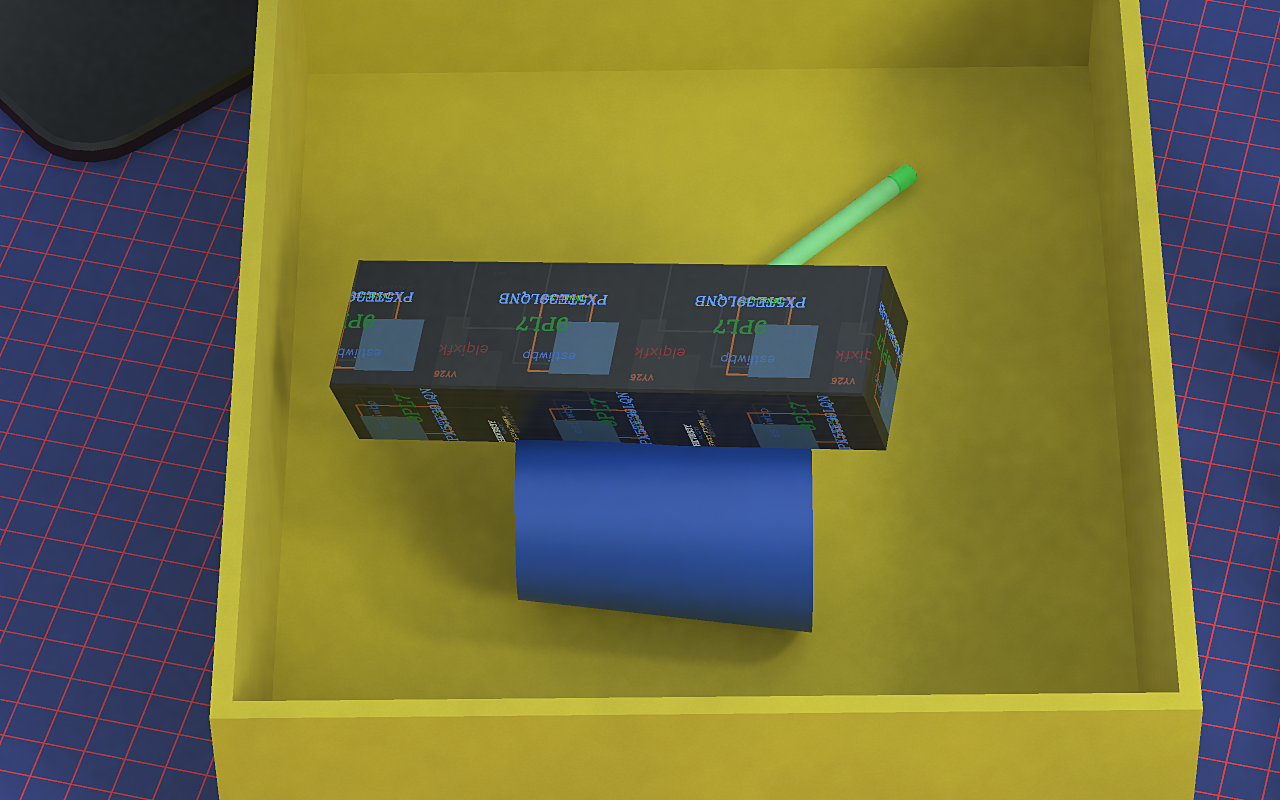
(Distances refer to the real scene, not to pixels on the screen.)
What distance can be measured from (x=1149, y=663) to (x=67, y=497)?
1.250 ft

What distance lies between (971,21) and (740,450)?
0.271 m

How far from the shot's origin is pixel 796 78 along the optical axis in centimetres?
194.6

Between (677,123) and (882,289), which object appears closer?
(882,289)

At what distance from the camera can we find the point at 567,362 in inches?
67.59

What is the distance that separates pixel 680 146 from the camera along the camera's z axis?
1.923 metres

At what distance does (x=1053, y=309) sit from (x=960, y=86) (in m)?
0.115

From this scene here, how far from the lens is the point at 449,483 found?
181.8 centimetres

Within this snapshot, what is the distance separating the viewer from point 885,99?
1.938m

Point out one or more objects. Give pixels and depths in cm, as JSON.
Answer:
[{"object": "pen", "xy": [848, 217], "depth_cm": 188.9}, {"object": "cup", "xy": [667, 530], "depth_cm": 172.2}]

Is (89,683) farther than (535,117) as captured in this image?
No

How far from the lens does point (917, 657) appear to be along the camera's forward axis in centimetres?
176.4

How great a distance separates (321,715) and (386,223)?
0.337 metres

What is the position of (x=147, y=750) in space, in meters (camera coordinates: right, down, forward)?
(-0.162, 0.115, 1.746)

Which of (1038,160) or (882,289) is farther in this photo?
(1038,160)

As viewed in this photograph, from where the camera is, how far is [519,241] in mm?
1893

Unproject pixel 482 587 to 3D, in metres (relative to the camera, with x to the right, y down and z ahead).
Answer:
(-0.053, 0.063, 1.787)

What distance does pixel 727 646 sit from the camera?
1.768 meters
